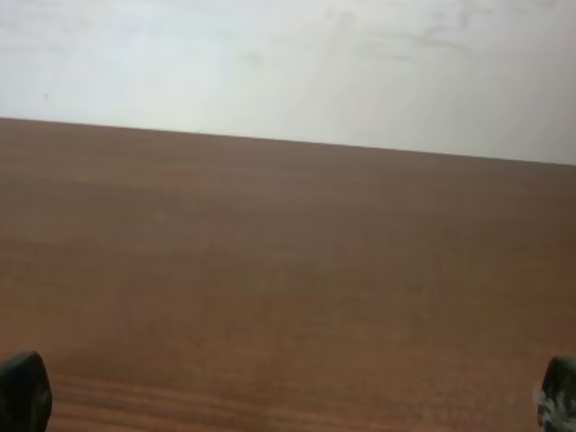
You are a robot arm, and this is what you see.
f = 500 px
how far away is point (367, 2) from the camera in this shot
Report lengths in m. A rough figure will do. Looks like 0.54 meters.
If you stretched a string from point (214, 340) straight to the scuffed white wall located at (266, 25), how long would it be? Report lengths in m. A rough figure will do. Just about 0.38 meters.
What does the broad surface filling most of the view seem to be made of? It seems to be made of wood, or something with a wood-grain finish.
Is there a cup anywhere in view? No, there is no cup in view.
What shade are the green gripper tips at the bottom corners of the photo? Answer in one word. Black
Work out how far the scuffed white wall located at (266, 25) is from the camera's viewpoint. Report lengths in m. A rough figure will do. 0.56 meters or so.
